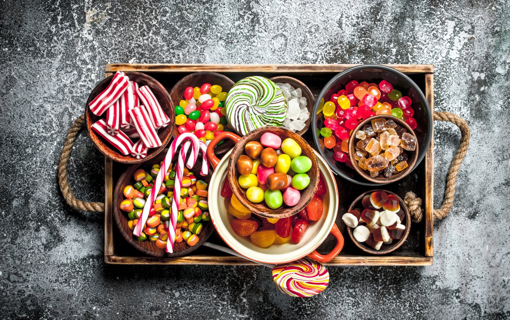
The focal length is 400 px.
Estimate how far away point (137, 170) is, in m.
0.52
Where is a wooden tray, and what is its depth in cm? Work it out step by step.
Position in the image: (346, 191)
Edge pixels: (104, 165), (431, 183)
Span in the image = √((431 - 104)² + (183 - 165)²) = 327 px
True span ≈ 42.9 cm
Distance = focal length · true span / span in the image = 400 · 42.9 / 327 = 52.5 cm
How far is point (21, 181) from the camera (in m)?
0.59
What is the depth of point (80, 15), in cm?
59.6
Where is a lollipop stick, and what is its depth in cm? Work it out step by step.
Position in the image: (233, 252)
Edge pixels: (203, 242), (273, 267)
Span in the image = √((273 - 203)² + (267 - 242)²) = 74 px
True span ≈ 9.5 cm
Distance = focal length · true span / span in the image = 400 · 9.5 / 74 = 51.4 cm
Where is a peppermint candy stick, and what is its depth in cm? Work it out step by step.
Position in the image: (163, 173)
Edge pixels: (134, 234), (190, 132)
Span in the image = √((190 - 134)² + (234 - 132)²) = 116 px
True span ≈ 14.2 cm
Distance = focal length · true span / span in the image = 400 · 14.2 / 116 = 49.0 cm
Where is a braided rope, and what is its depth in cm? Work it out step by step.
Position in the image: (451, 173)
Edge pixels: (418, 221), (463, 119)
Span in the image = √((463 - 418)² + (221 - 119)²) = 111 px
True span ≈ 15.3 cm
Distance = focal length · true span / span in the image = 400 · 15.3 / 111 = 55.1 cm
